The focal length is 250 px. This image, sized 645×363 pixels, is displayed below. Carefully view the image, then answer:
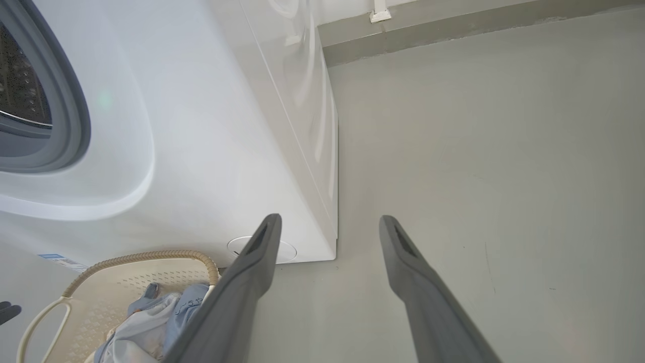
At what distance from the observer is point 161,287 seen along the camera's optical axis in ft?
1.376

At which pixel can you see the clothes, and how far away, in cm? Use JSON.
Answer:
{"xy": [151, 322], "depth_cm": 34.1}

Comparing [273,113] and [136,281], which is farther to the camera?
[136,281]

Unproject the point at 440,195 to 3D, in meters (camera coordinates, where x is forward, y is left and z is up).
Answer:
(0.453, -0.214, -0.027)

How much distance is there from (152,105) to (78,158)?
16.1cm

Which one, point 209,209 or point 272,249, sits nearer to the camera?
point 272,249

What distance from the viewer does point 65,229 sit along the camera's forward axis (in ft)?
1.176

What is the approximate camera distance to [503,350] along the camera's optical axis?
293 mm

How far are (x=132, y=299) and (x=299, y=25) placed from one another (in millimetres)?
523

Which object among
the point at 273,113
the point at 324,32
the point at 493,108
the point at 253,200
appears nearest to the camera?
the point at 273,113

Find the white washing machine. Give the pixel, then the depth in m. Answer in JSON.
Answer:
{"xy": [217, 151], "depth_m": 0.228}

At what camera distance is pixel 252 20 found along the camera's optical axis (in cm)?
18.7

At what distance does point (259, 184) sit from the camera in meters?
0.261

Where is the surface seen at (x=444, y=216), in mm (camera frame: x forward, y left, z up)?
(425, -207, -61)

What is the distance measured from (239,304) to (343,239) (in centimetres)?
38.8

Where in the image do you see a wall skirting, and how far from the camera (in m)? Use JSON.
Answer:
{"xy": [453, 30], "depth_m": 0.772}

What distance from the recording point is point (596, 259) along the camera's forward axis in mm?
322

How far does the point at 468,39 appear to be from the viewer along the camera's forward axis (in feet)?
2.560

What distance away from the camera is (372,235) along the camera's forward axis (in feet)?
1.437

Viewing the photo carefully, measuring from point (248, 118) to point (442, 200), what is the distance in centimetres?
37.5

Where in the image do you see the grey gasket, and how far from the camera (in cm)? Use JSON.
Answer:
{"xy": [70, 116], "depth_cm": 22.0}
